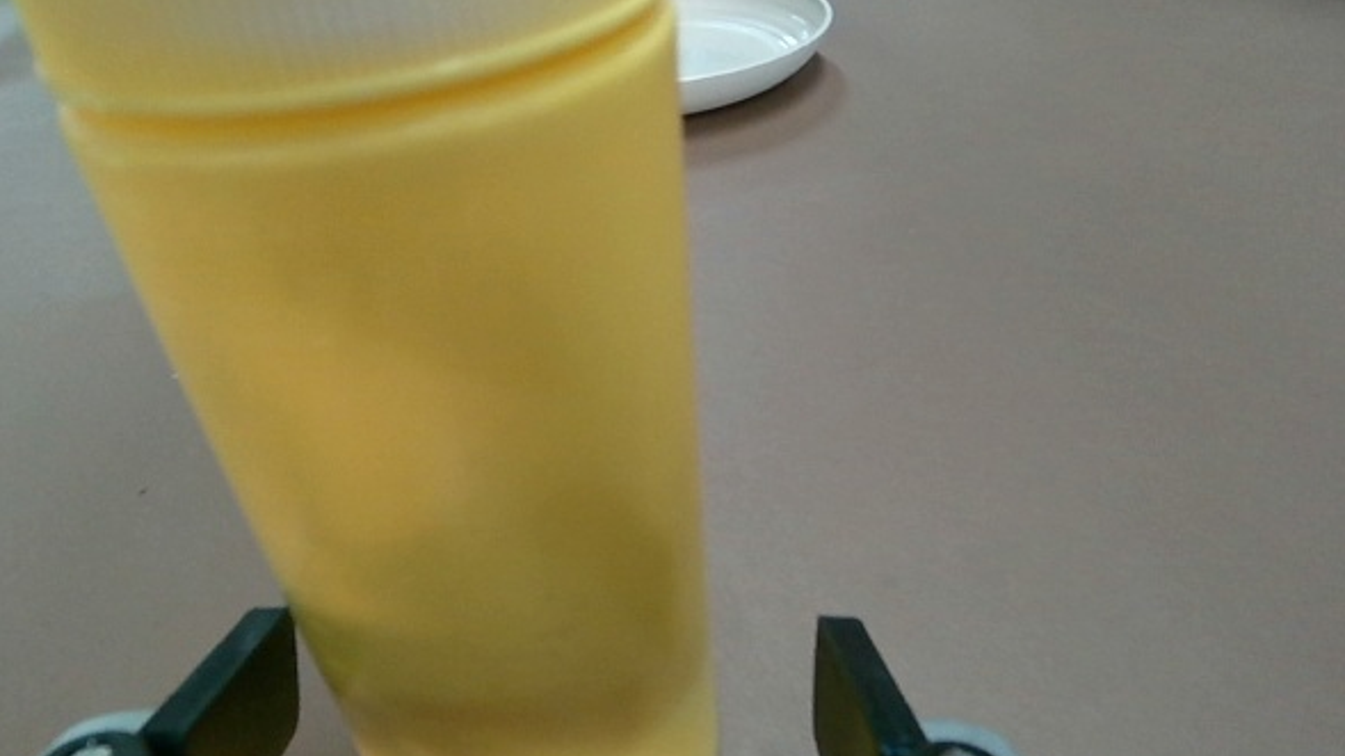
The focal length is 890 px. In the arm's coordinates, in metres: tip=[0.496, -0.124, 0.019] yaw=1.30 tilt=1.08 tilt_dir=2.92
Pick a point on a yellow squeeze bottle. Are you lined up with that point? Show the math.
Yellow squeeze bottle: pixel (345, 12)
Spot straight below the gripper: (580, 706)
Gap right in the image ≈ 0.003 m
Gap up in the image ≈ -0.031 m (as if seen from straight overhead; perspective puts the point's pixel above the landing spot)
Image right, in the arm's axes = (cos(yaw), sin(yaw)) = (cos(1.30), sin(1.30)) = (0.267, 0.964)
Image up, in the arm's axes = (-sin(yaw), cos(yaw)) = (-0.964, 0.267)
Move = gap right · image right + gap up · image up = 0.003 · (0.267, 0.964) + (-0.031) · (-0.964, 0.267) = (0.031, -0.005) m
Goal = tip + move = (0.496, -0.124) + (0.031, -0.005) = (0.527, -0.129) m
Length of the move = √(0.031² + (-0.005)²) = 0.031 m
Lined up (within 0.02 m)? 0.031 ≥ 0.02, so no
